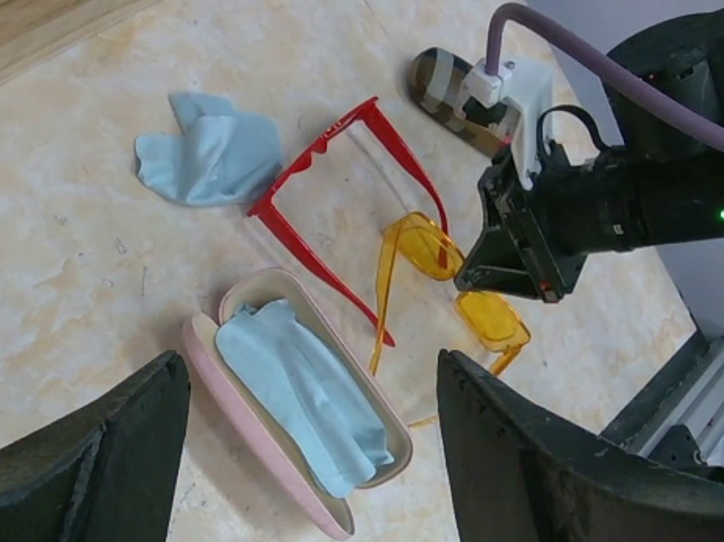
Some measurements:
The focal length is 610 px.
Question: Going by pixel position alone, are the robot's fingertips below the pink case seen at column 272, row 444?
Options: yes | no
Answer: no

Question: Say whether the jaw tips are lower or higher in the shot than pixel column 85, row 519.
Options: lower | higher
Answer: higher

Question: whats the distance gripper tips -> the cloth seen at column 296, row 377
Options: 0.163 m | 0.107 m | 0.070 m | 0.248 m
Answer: 0.248 m

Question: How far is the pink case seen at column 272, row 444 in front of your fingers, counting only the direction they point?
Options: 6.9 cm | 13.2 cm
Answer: 6.9 cm

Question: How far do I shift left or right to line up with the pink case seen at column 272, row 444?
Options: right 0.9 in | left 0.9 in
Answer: left 0.9 in

